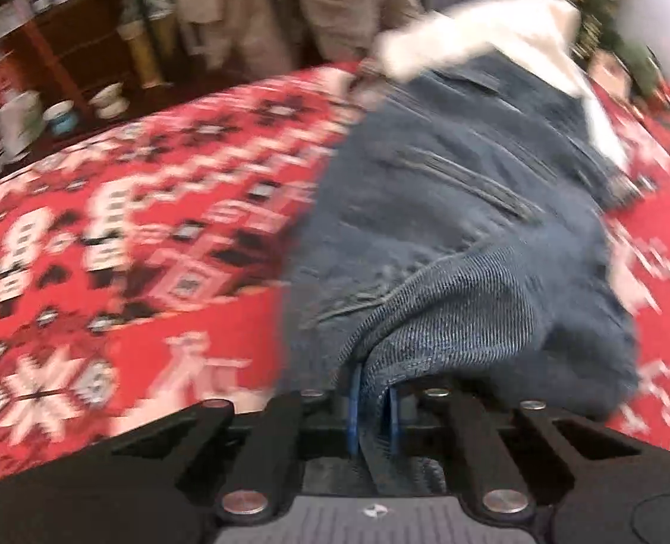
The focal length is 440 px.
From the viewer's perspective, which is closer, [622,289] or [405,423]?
[405,423]

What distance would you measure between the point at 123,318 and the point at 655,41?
4.837ft

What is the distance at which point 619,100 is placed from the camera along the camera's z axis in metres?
0.91

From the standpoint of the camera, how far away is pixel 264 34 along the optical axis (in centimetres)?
100.3

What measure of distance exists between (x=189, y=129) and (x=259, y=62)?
725 millimetres

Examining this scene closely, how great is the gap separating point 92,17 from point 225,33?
0.77m

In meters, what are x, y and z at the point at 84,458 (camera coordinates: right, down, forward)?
(-0.047, 0.034, 0.067)

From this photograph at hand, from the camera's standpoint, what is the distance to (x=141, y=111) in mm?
1466

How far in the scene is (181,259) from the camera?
354 millimetres

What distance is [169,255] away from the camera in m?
0.36

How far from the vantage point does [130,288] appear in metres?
0.34

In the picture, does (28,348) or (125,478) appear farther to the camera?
(28,348)

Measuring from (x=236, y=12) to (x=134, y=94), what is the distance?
33.46 inches

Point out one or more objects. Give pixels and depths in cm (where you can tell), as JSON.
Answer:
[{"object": "white knit garment", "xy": [495, 29], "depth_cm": 36.2}, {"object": "blue denim jacket", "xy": [453, 207]}, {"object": "red patterned cloth", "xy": [78, 236], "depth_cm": 39.1}]

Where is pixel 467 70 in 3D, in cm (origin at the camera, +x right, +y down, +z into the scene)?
(9.7, -15.2, 29.8)

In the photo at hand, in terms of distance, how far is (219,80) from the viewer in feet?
4.96

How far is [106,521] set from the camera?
5.2 cm
